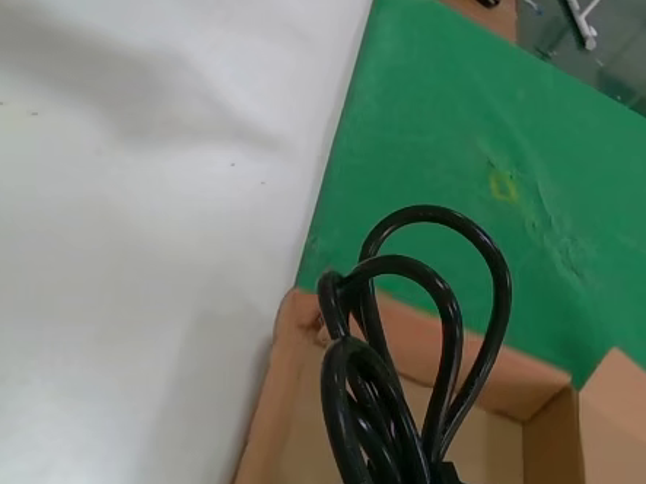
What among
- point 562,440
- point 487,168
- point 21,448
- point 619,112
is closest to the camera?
point 21,448

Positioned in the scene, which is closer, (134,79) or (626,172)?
(134,79)

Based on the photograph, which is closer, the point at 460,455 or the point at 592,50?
the point at 460,455

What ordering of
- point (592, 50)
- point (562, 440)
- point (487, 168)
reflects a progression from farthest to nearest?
point (592, 50) > point (487, 168) > point (562, 440)

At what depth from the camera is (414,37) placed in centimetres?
64.6

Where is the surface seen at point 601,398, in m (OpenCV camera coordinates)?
(0.195, 0.110, 0.380)

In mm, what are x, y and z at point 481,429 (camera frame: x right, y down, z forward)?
(111, 131, 385)

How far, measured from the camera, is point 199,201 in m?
0.41

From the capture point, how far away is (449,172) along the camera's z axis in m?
0.53

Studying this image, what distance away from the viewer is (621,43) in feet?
10.42

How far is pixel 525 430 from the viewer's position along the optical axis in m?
0.39

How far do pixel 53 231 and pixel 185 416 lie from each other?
14.0 centimetres

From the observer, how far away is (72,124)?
1.349ft

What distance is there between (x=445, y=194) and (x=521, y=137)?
164 mm

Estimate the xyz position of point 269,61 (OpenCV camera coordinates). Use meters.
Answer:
(-0.048, -0.163, 0.533)

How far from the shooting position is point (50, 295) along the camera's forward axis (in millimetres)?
337

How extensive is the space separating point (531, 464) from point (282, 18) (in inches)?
18.28

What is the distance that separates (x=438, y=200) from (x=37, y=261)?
12.37 inches

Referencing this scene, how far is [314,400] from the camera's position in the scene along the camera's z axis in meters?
0.35

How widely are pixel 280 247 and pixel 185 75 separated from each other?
0.17 m

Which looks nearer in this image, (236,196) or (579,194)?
(236,196)

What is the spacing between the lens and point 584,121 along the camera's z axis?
695 millimetres

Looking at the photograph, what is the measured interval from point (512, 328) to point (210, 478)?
26.3 centimetres
